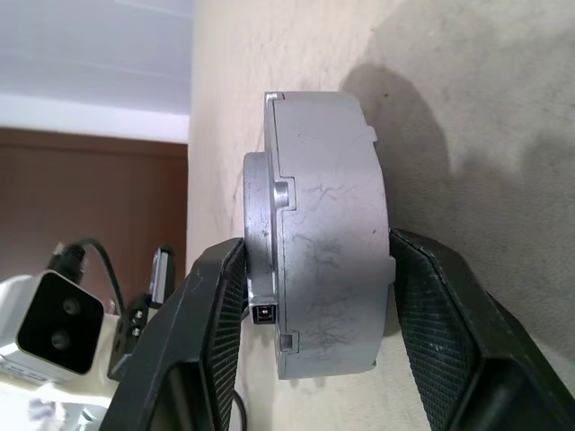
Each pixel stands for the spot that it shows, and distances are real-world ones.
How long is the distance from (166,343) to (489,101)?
8.8 centimetres

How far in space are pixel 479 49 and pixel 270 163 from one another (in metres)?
0.058

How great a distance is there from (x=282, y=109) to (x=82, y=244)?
0.172m

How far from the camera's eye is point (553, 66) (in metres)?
0.070

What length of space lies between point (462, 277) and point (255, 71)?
0.235m

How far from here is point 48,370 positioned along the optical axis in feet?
0.552

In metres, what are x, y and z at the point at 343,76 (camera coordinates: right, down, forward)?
(0.025, -0.058, 0.146)

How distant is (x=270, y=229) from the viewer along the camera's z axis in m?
0.094

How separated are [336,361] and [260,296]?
1.05 inches

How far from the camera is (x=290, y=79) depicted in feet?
0.664

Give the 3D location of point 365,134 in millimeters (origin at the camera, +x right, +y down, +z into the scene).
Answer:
(21, -21, 90)

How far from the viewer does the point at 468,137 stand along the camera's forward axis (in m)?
0.089

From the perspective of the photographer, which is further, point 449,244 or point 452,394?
point 449,244

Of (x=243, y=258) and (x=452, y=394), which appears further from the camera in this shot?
(x=243, y=258)

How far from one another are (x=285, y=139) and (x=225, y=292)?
1.65 inches

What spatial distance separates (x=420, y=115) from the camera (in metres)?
0.104

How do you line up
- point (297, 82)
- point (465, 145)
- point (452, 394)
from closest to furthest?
point (452, 394), point (465, 145), point (297, 82)

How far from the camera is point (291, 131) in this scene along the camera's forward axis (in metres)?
0.093

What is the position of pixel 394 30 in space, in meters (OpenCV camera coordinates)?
(0.036, -0.061, 0.115)

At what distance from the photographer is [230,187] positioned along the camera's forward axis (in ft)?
1.175

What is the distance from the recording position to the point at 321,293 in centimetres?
8.3

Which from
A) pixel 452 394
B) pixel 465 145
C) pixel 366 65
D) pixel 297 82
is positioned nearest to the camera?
pixel 452 394

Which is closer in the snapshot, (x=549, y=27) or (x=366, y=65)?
(x=549, y=27)
